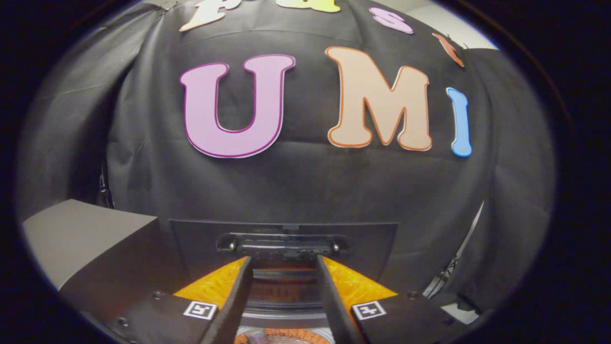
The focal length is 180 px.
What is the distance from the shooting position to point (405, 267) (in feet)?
1.719

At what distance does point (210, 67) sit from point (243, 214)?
1.487 ft

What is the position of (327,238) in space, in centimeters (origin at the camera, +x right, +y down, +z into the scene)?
(3.1, 10.3, 23.3)

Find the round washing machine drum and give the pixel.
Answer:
(281, 337)

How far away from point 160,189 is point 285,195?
1.228 ft

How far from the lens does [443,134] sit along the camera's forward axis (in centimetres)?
44.4

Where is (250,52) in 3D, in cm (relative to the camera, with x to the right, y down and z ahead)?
(-12.5, -34.6, 34.8)

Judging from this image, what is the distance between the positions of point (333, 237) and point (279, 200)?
0.234 meters

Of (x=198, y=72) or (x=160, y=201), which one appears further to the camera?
(x=160, y=201)

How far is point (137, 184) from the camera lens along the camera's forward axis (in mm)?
383

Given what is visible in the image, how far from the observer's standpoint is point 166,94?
35.9cm

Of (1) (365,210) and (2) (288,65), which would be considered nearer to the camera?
(2) (288,65)

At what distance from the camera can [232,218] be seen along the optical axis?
0.450 meters

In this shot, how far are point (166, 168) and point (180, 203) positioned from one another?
12.5 centimetres

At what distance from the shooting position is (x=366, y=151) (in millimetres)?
425

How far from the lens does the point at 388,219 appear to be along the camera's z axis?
0.477 metres

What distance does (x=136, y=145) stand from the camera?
365mm

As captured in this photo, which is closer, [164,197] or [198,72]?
[198,72]
